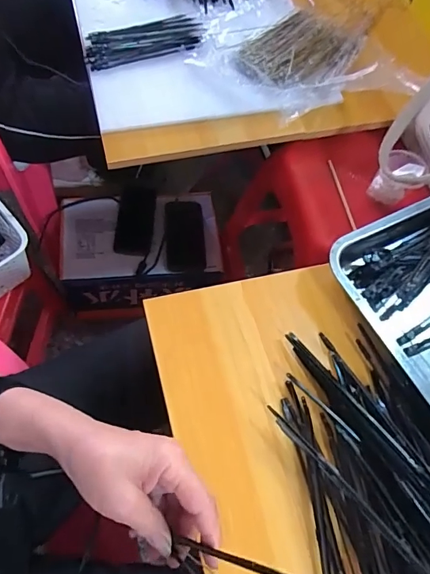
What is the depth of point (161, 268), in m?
0.870
